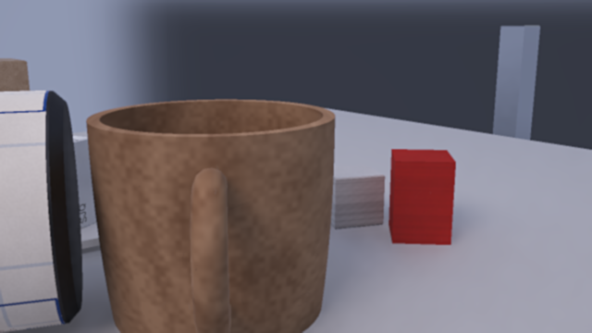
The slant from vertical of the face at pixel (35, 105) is 68°.
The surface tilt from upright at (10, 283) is 14°.
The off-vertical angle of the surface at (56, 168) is 22°.
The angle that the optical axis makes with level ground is 13°.
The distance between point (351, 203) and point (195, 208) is 17.5 cm.
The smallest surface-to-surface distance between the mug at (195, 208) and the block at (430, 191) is 5.9 cm.
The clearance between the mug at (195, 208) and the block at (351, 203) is 5.8 cm.
